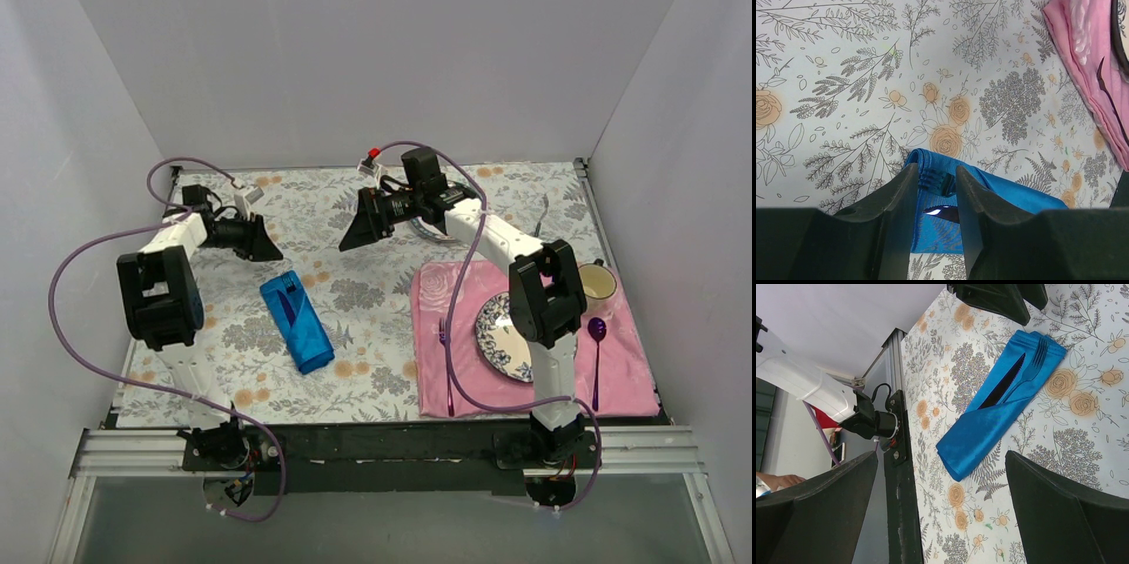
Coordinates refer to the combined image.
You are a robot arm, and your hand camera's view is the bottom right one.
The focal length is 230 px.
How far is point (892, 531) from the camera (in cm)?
52.2
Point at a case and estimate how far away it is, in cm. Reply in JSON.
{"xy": [983, 430], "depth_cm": 34.8}
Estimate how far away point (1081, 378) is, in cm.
27.3
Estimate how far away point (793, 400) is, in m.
2.32
